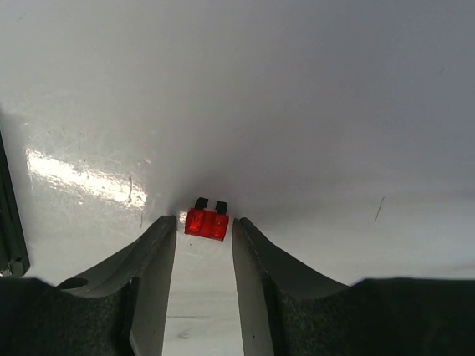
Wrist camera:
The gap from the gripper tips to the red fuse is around 0.4cm.
